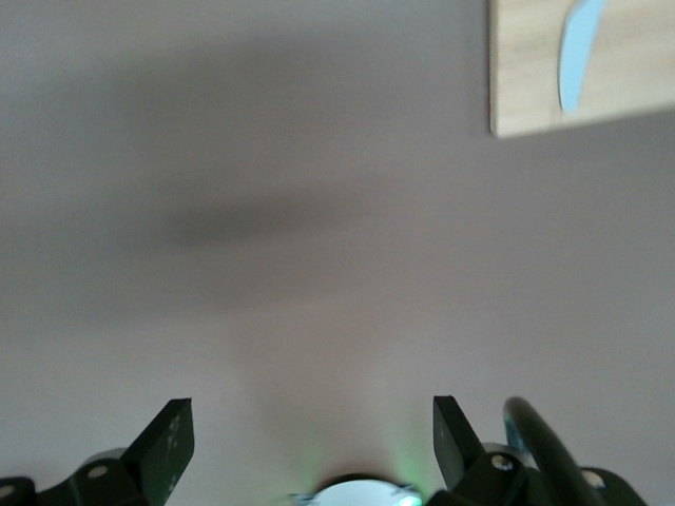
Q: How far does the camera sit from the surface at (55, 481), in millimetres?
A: 576 millimetres.
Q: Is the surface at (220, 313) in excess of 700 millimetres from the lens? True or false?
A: False.
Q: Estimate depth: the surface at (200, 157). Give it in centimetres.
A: 34.8 centimetres.
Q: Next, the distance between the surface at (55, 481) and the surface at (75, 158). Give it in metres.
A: 0.500 metres.
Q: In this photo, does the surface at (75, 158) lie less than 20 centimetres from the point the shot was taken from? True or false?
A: False.
